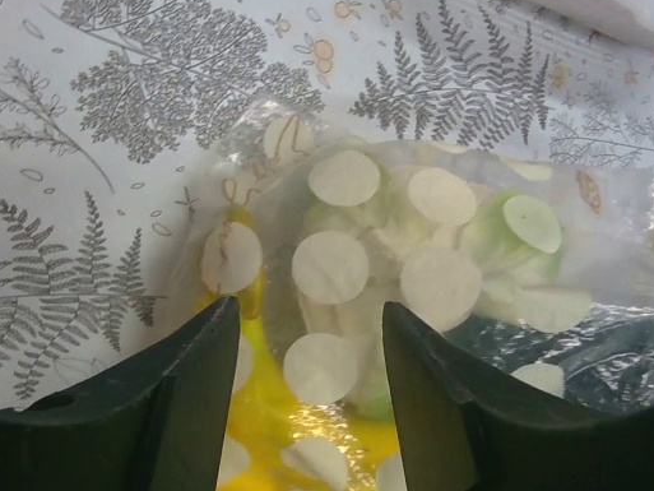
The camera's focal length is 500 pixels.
[request] Which is closer to where the photo was taken from, pixel (56, 21) or pixel (111, 324)? Answer in a sentence.
[reply] Looking at pixel (56, 21) and pixel (111, 324), what sits nearer the lens is pixel (56, 21).
[request] between pixel (471, 413) and pixel (144, 66) which is further from camera
Answer in a sentence.
[reply] When pixel (471, 413) and pixel (144, 66) are compared by camera distance, the farther is pixel (144, 66).
[request] how about pixel (408, 248), is it farther than 8 cm from the camera
[reply] yes
[request] distance from pixel (111, 324) to pixel (144, 66)? Answer in a sentence.
[reply] The distance of pixel (111, 324) from pixel (144, 66) is about 12.2 cm.
[request] distance from camera to pixel (153, 96)? Answer in a sentence.
[reply] From where the picture was taken, pixel (153, 96) is about 22.9 cm away.
[request] In this picture, how far from the camera is pixel (349, 87)? Answer in a sentence.
[reply] From where the picture was taken, pixel (349, 87) is about 27.5 cm away.
[request] How far are pixel (56, 21) and pixel (153, 96) from each other? Answer in a sentence.
[reply] Pixel (56, 21) and pixel (153, 96) are 4.8 cm apart.
[request] How far apart are pixel (471, 413) and pixel (408, 248) in real space, point to point? Answer in a sentence.
[reply] The segment joining pixel (471, 413) and pixel (408, 248) has a length of 13.6 cm.
